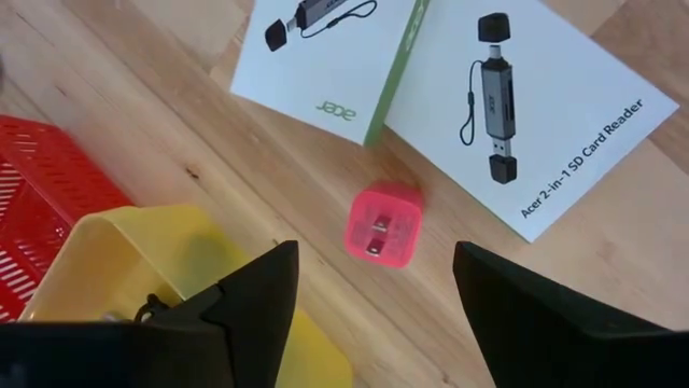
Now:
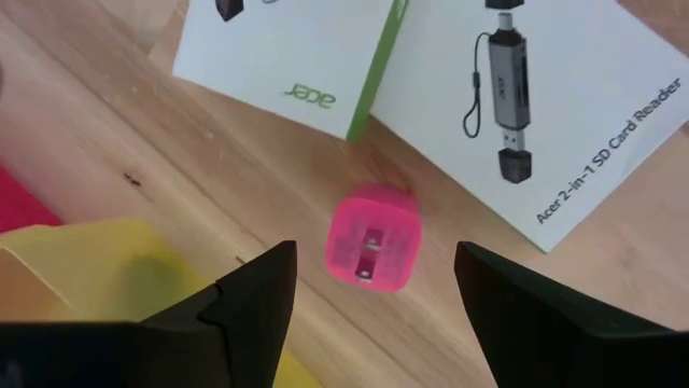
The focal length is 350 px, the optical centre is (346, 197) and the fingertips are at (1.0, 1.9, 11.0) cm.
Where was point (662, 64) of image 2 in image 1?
[626, 87]
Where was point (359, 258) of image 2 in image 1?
[370, 238]
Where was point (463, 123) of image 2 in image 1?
[460, 133]
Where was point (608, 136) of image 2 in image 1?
[582, 145]
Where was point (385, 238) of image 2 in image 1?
[392, 223]
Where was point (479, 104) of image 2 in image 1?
[473, 117]
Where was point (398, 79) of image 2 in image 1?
[408, 97]
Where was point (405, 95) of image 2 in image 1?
[413, 110]
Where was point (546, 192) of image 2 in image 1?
[529, 191]
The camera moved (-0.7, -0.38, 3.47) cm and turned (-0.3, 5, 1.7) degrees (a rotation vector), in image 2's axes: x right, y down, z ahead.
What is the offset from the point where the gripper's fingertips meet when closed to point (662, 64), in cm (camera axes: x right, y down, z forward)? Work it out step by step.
Same point in image 1: (626, 87)
Lens distortion: small
Without the rotation = (626, 87) rotated by (0.3, -5, -1.7) degrees = (576, 84)
Shift in x = 576 − 662 = -86 px
Pixels from centre = 576 − 346 = 230 px
Depth = (focal length × move right − pixels from centre × move ahead) ÷ shift = (350 × (-0.7) − 230 × 3.47) ÷ (-86) = (-245 − 798.1) ÷ (-86) = -1043.1 ÷ (-86) = 12.1 cm
Right of the camera ≈ 11.1 cm
Down from the camera ≈ -4.7 cm
From the fingertips = (right, down, depth) − fingertips = (11.1, -4.7, 12.1) − (1.0, 1.9, 11.0) = (10.1, -6.6, 1.1) cm
Is that point where the fingertips would close? no
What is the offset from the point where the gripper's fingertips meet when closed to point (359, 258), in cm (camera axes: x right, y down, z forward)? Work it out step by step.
Same point in image 1: (370, 238)
Lens distortion: small
Without the rotation = (370, 238) rotated by (0.3, -5, -1.7) degrees = (341, 236)
Shift in y = 236 − 258 = -22 px
Pixels from centre = 236 − 197 = 39 px
Depth = (focal length × move down − pixels from centre × move ahead) ÷ shift = (350 × (-0.38) − 39 × 3.47) ÷ (-22) = (-133 − 135.33) ÷ (-22) = -268.33 ÷ (-22) = 12.2 cm
Right of the camera = (x − centre x) × depth ÷ focal length = (359 − 346) × 12.2 ÷ 350 = 0.5 cm
Down from the camera = (y − centre y) × depth ÷ focal length = (258 − 197) × 12.2 ÷ 350 = 2.1 cm
From the fingertips = (right, down, depth) − fingertips = (0.5, 2.1, 12.2) − (1.0, 1.9, 11.0) = (-0.5, 0.2, 1.2) cm
Is that point where the fingertips would close? maybe
